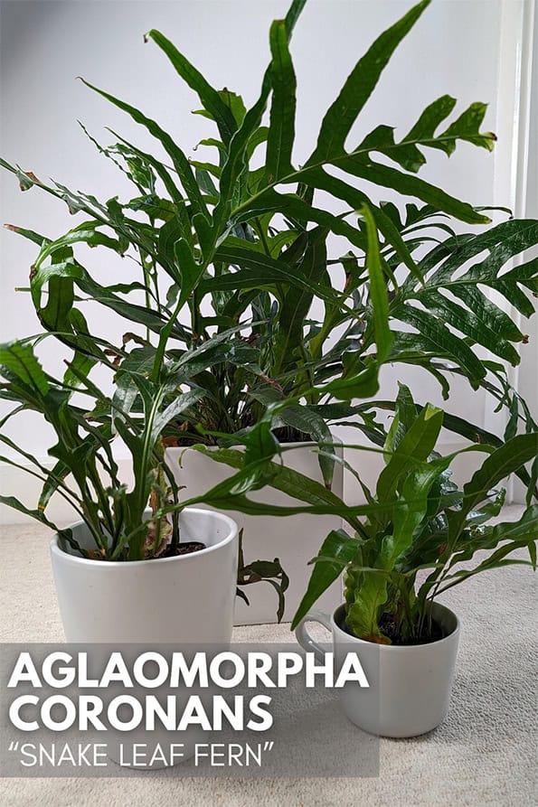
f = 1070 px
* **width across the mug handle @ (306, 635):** 2.8 cm
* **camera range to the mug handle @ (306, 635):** 84.5 cm
